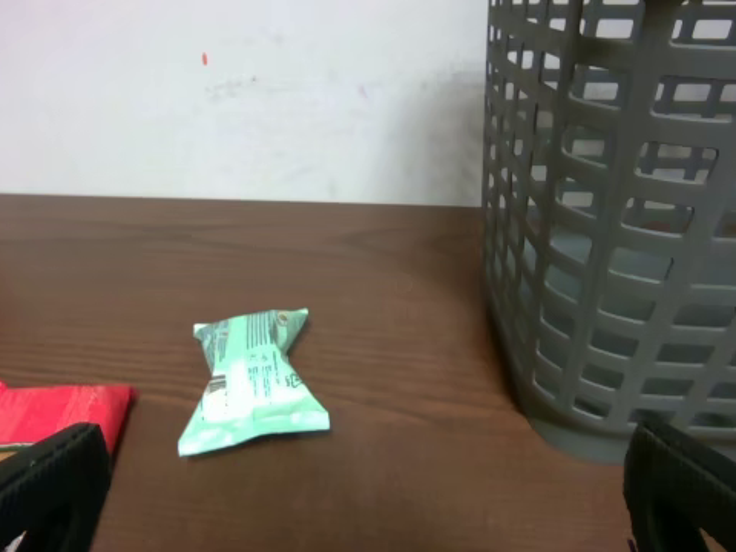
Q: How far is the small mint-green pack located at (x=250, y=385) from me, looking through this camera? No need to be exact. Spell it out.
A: twelve inches
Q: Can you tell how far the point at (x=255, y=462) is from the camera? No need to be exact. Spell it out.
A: twelve inches
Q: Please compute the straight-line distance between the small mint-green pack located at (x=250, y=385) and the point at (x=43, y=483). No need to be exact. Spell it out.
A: nine inches
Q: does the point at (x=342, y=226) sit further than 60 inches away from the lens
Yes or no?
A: no
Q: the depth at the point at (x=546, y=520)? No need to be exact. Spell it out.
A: eleven inches
